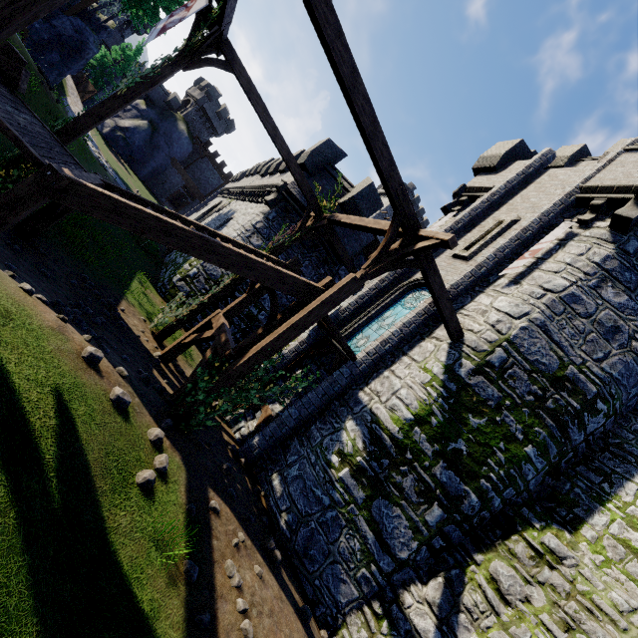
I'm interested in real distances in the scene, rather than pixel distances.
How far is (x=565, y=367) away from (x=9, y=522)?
10.5 meters

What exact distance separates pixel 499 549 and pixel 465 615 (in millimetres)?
1568

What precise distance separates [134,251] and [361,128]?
15.4 meters

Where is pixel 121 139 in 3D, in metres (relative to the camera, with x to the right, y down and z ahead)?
(-25.98, -23.62, 41.88)

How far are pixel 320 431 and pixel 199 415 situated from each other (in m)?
3.66

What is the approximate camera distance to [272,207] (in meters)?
16.8

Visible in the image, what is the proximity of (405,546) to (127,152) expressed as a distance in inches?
2075

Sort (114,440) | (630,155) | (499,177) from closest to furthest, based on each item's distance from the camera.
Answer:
(114,440) < (630,155) < (499,177)

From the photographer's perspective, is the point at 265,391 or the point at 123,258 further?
the point at 123,258

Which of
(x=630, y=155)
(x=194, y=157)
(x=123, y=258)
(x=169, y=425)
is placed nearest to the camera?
(x=169, y=425)

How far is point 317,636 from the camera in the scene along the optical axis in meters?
6.51

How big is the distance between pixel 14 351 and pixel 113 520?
92.4 inches

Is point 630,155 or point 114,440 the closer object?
point 114,440

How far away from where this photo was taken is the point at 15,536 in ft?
9.25

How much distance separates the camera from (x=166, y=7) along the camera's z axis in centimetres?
3356

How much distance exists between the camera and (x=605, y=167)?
10523 mm

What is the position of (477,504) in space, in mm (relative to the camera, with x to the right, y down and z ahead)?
(3779, 4446, 7629)

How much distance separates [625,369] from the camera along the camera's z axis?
26.4 feet

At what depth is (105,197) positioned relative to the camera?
5.95 meters

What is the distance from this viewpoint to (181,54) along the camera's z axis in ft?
30.0

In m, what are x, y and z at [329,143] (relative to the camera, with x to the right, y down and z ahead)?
(0.53, -8.90, 16.14)

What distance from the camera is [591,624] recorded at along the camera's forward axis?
6.02 meters

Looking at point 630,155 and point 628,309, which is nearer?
point 628,309
